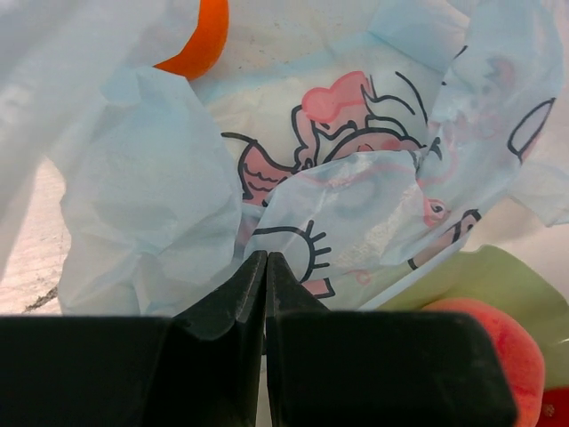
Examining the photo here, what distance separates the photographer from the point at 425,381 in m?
0.031

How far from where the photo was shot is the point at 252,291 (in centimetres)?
9.9

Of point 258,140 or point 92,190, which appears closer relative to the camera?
point 92,190

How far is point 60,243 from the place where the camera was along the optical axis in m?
0.195

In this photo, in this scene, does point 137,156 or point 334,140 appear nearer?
point 137,156

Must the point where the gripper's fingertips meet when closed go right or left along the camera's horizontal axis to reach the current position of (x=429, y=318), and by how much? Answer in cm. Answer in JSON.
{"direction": "right", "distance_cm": 2.1}

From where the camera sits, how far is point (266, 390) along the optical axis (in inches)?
2.45

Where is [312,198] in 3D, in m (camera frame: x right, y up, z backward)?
(0.016, 0.010, -0.181)

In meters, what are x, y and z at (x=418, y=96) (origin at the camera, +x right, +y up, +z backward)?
(0.113, 0.100, -0.282)

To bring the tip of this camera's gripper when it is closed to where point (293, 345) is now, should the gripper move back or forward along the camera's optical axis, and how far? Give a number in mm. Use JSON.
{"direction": "back", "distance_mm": 116}

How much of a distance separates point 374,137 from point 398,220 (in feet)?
0.309

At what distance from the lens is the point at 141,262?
157mm

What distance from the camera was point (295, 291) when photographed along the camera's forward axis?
0.322ft

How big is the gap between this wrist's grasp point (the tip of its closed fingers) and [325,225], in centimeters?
4.3

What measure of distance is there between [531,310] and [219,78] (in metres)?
0.261

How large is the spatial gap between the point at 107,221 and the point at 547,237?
0.375 m

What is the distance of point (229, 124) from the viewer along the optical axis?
0.238 meters

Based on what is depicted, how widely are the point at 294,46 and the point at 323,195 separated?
142 millimetres

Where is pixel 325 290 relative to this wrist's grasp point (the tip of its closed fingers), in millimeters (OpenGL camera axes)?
(30, -22, -42)

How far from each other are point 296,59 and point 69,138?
0.543 feet

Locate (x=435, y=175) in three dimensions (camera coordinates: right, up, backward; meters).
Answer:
(0.094, 0.026, -0.210)

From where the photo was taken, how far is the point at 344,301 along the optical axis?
0.197 meters

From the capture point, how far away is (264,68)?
255 mm

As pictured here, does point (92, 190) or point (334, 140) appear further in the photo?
point (334, 140)

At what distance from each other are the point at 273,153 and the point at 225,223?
0.090 metres
